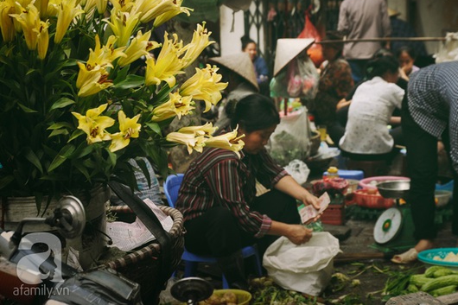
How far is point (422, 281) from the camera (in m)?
4.227
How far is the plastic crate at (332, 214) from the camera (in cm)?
590.2
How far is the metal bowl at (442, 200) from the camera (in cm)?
583.6
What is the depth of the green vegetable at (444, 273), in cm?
419.9
